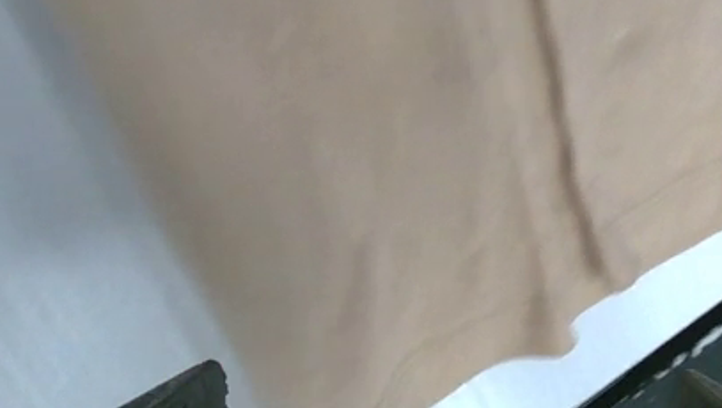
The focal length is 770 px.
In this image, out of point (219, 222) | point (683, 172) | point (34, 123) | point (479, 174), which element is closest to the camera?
point (34, 123)

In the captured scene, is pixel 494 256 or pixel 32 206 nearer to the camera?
pixel 32 206

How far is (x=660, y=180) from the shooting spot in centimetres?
25.7

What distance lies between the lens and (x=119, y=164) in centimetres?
18.6

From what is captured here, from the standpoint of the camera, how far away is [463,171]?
0.225 meters

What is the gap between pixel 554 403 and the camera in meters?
0.271

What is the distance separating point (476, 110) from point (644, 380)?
0.144m

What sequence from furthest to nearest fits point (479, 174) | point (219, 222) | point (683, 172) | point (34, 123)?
point (683, 172), point (479, 174), point (219, 222), point (34, 123)

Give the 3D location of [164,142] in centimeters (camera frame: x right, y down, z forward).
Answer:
(-4.5, -1.4, 18.9)

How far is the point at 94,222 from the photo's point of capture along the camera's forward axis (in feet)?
0.615

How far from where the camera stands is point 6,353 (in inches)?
7.36

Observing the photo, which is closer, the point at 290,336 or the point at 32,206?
the point at 32,206

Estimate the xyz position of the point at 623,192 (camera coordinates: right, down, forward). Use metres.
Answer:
(0.088, -0.004, 0.252)

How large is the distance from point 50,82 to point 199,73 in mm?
31

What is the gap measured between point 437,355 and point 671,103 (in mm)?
115

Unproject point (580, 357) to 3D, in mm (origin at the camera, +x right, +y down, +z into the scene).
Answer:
(81, 56, 271)

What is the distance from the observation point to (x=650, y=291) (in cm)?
27.6

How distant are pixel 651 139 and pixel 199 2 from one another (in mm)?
151

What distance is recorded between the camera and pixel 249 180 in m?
0.199

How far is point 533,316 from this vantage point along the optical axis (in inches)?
9.61

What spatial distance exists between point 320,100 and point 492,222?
68 millimetres

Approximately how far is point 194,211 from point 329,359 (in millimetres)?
60

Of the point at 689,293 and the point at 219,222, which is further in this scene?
the point at 689,293
